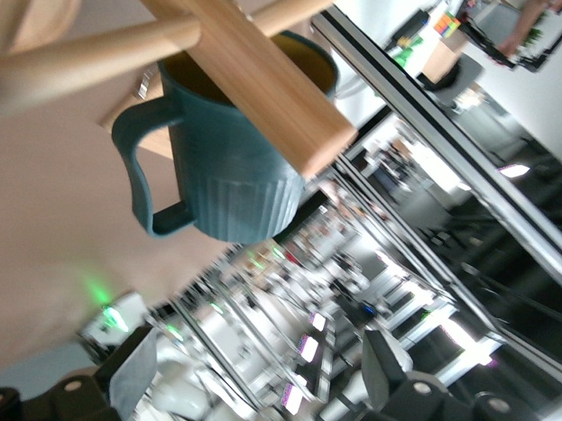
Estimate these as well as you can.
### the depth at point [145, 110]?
138 mm

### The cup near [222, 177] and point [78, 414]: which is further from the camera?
The cup near [222, 177]

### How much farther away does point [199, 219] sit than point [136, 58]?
91 mm

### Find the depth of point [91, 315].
1100 mm

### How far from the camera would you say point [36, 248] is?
588 mm

